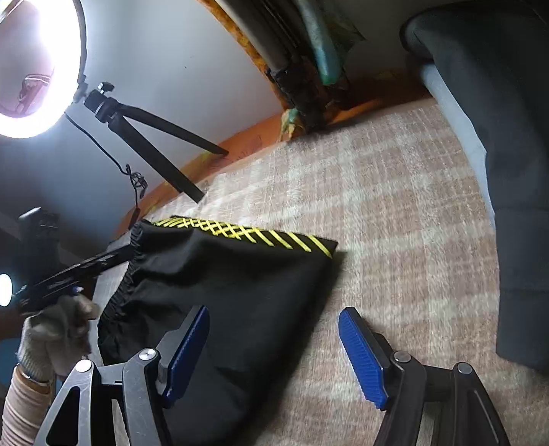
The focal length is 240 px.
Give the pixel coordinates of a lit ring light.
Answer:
[27, 57]

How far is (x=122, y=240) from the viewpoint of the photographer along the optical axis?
0.472m

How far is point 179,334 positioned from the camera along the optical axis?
0.083 meters

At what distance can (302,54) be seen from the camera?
0.186 meters

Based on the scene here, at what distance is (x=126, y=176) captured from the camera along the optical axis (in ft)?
1.549

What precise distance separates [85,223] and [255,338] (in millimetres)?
964

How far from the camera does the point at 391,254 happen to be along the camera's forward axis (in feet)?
0.421

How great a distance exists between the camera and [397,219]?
13.6cm

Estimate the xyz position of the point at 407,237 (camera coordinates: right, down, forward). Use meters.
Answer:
(0.081, 0.007, 0.127)

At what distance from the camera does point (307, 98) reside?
21.5 cm

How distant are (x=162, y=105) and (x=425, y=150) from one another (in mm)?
359

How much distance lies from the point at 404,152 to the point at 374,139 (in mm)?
31

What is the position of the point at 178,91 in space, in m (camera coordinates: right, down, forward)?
(-0.140, -0.200, 0.291)

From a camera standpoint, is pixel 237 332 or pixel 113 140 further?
pixel 113 140

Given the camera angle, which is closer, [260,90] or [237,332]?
[237,332]

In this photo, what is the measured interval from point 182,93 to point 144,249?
0.232 m

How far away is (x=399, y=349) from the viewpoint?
0.098 m

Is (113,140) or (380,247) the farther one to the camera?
(113,140)
